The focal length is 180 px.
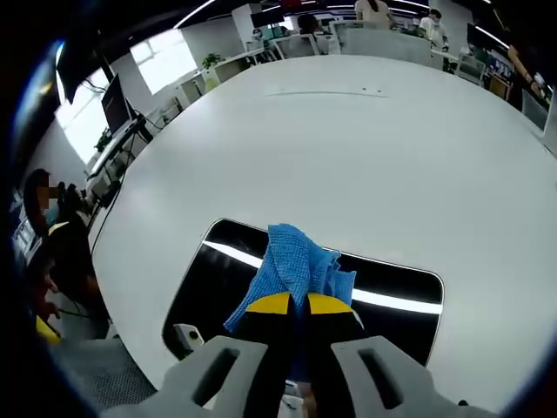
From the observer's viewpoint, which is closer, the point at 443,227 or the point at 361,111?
the point at 443,227

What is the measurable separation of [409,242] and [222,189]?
0.22 metres

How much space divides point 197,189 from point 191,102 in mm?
4608

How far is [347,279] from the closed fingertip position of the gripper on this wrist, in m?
0.03

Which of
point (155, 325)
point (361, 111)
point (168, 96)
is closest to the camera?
point (155, 325)

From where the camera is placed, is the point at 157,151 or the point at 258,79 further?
the point at 258,79

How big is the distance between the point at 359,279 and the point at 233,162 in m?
0.23

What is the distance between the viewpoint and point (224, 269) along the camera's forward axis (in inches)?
6.16

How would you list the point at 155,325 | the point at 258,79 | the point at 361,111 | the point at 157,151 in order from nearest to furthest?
the point at 155,325, the point at 361,111, the point at 157,151, the point at 258,79

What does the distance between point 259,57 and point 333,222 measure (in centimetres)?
419.1

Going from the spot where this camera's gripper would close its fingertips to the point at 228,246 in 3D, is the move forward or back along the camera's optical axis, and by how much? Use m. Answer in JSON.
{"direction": "forward", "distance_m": 0.043}

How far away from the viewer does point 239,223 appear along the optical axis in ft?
0.60

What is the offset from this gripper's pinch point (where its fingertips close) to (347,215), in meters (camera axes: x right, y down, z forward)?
(0.045, -0.052, 0.036)

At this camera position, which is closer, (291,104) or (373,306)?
(373,306)

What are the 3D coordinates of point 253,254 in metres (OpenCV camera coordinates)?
(-0.030, 0.038, 0.159)

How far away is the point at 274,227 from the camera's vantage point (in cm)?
12.8

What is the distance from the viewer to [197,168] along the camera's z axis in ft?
0.91

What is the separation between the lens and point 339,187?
184 millimetres

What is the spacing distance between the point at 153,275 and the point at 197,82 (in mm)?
4779

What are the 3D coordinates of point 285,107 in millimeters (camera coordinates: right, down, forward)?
(-3, -212, 331)

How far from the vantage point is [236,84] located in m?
0.64

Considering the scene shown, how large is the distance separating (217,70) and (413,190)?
396.2 centimetres

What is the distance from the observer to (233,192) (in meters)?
0.22

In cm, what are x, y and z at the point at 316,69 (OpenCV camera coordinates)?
(10.5, -51.5, 50.9)

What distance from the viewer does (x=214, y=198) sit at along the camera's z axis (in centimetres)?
22.1

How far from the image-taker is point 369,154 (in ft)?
0.66

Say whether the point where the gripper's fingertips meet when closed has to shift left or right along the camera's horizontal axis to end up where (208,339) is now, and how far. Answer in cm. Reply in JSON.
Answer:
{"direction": "left", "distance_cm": 8.0}
